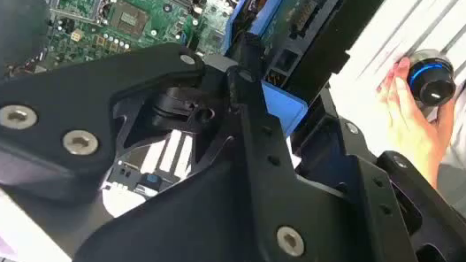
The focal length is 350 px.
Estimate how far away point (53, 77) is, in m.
0.076
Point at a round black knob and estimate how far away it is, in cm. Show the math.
Location: (430, 77)
Opposite edges: (431, 50), (431, 106)
Size in pixels = 106 - 50 = 56 px
Actual size: about 7.5 cm
Depth = focal length * actual size / size in pixels = 350 * 7.5 / 56 = 46.9 cm
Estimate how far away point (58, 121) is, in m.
0.067
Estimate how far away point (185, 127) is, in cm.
11.6
